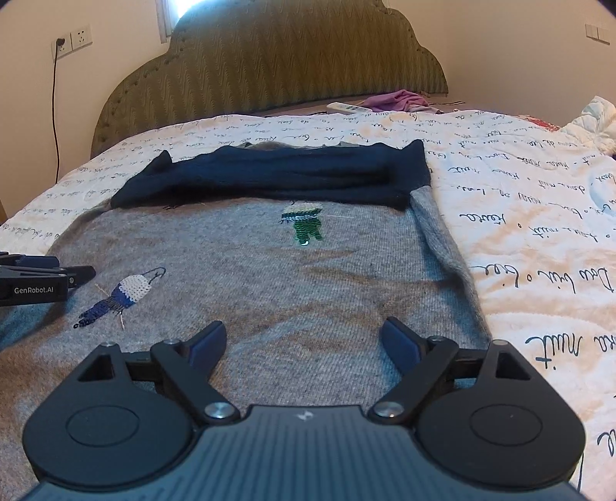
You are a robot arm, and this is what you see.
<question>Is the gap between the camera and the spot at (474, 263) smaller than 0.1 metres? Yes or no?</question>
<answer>no</answer>
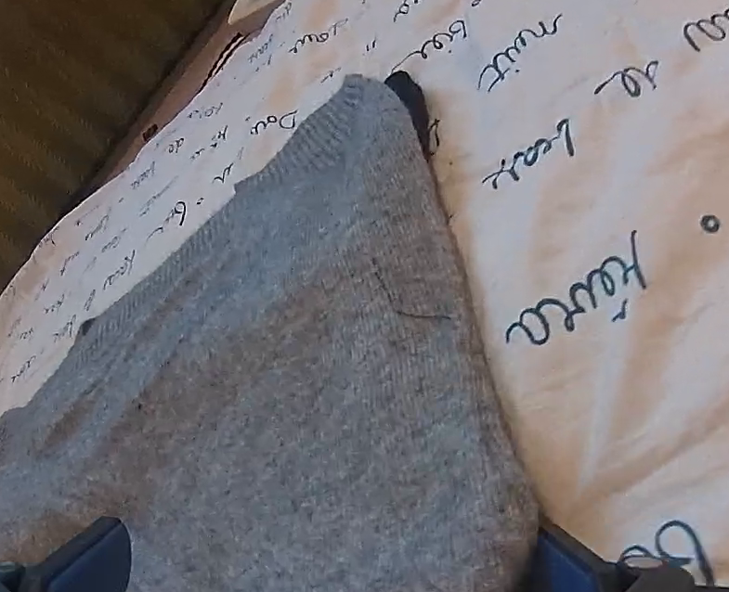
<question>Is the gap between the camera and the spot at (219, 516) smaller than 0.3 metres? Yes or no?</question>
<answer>yes</answer>
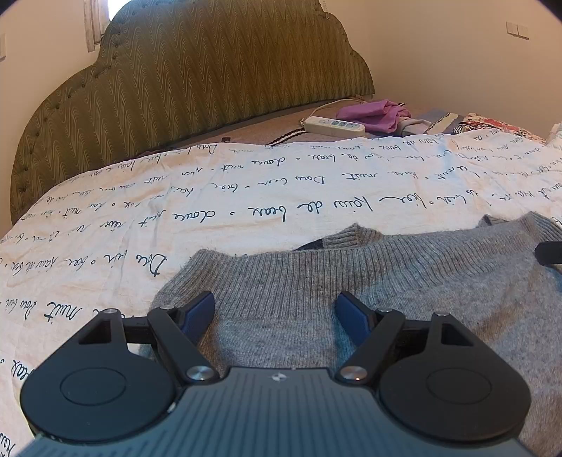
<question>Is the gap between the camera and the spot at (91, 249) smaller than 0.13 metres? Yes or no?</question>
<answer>no</answer>
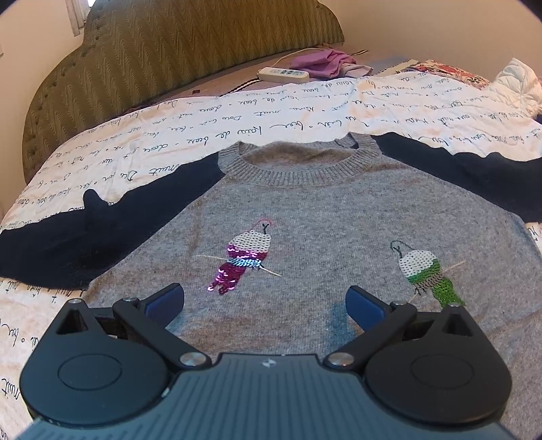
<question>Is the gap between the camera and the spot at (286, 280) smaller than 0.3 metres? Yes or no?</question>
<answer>yes</answer>
